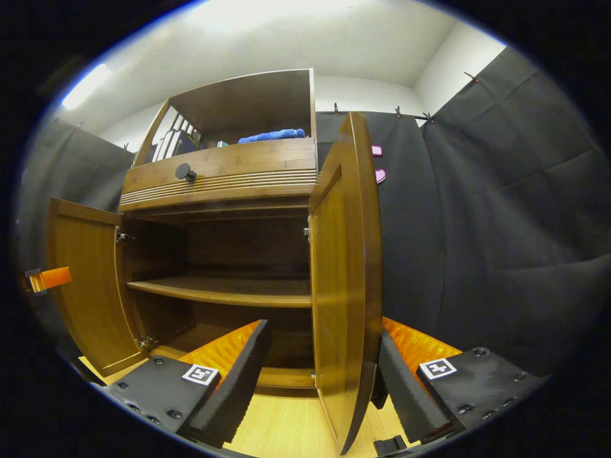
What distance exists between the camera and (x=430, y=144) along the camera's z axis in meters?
0.92

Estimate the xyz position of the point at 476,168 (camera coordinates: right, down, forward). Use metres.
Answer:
(0.778, -0.326, 0.650)

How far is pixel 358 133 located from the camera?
4.16 inches

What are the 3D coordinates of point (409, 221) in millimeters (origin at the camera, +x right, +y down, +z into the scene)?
(471, -43, 840)

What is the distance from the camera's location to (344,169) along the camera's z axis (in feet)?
0.41

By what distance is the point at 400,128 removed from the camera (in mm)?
932

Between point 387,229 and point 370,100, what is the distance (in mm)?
955

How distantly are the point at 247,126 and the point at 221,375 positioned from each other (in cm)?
90.5

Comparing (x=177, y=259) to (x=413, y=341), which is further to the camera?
(x=177, y=259)

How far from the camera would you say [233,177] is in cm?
35.0

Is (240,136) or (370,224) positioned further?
(240,136)

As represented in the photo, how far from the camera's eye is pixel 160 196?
1.176 feet

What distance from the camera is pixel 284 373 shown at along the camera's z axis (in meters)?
0.43

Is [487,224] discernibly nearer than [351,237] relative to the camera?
No

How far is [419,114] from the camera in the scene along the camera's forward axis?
975mm

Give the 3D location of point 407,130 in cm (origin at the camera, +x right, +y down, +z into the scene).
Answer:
(56.9, -64.7, 93.1)

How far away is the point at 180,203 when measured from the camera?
1.160ft

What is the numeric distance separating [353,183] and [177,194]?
38.5 centimetres

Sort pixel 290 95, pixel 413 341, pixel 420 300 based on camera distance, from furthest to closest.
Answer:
pixel 420 300 → pixel 290 95 → pixel 413 341

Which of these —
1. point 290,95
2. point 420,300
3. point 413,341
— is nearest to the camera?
point 413,341

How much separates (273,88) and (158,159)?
1.478 feet

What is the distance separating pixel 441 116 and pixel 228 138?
115.1 centimetres

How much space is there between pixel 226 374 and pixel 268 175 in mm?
336
